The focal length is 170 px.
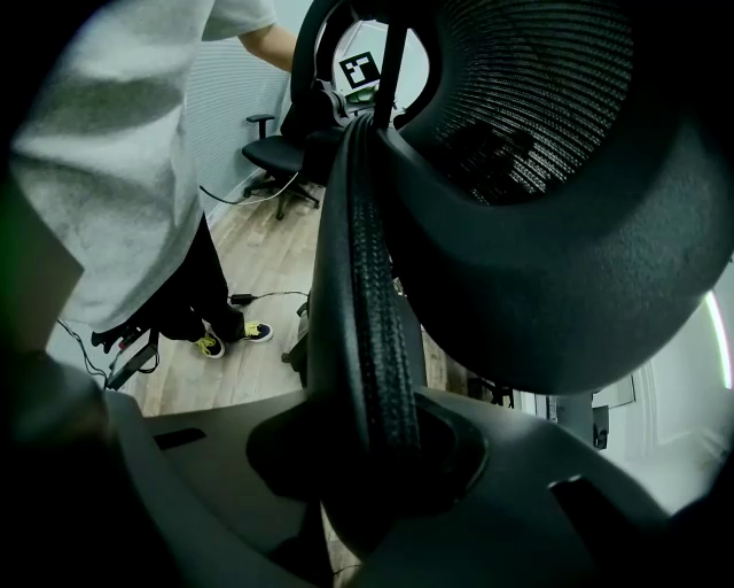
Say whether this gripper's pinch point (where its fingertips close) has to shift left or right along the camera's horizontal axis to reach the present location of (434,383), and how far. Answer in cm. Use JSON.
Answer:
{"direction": "right", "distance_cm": 53.9}

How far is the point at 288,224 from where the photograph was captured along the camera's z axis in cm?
126.4

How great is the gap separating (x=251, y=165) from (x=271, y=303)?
1.297 m

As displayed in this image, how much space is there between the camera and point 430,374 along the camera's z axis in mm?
1290

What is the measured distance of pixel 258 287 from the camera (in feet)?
3.195

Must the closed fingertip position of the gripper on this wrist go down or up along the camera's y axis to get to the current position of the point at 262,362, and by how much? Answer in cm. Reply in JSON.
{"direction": "down", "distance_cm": 32.2}

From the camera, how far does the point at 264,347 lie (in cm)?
85.8

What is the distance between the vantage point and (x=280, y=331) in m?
0.933

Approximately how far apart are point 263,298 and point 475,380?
199.0 centimetres

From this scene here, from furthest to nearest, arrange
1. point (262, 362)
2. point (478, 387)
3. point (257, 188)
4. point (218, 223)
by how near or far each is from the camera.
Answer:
point (478, 387) → point (257, 188) → point (218, 223) → point (262, 362)

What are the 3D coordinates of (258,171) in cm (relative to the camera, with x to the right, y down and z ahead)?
(-105.8, -117.0, 130.0)

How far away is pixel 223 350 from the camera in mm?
714

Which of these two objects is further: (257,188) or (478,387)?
(478,387)

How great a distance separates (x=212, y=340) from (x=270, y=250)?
68.7 cm

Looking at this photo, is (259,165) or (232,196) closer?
(259,165)

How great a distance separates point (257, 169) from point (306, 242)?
3.243ft

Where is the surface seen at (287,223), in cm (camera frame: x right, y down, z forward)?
(-65.3, -56.1, 126.4)

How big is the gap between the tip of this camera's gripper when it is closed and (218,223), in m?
1.524

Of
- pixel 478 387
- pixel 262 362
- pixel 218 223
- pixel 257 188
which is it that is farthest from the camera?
pixel 478 387

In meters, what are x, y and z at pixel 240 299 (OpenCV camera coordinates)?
(-0.728, 0.033, 0.854)

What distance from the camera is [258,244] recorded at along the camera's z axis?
1085mm

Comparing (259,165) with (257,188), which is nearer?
(259,165)

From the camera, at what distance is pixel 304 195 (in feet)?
4.532

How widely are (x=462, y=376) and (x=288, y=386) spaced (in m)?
1.485

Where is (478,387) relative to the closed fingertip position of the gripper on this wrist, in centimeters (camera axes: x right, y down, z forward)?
(112.7, 90.6, 135.7)

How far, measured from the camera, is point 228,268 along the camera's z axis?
92.6 centimetres

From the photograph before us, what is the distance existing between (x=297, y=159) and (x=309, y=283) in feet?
2.911
